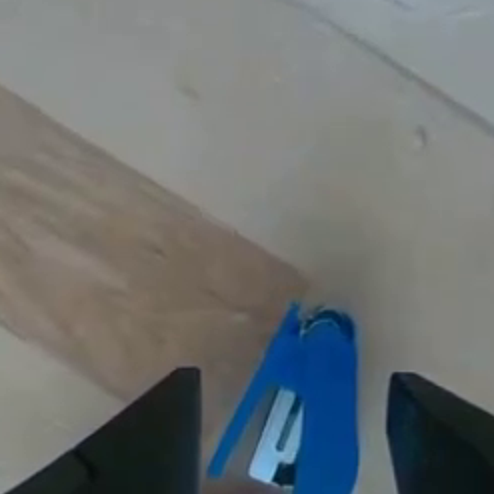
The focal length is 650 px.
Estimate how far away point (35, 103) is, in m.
0.132
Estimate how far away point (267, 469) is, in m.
0.133
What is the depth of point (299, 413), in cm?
12.8
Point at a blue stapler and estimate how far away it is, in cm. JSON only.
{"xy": [307, 373], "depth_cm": 12.3}
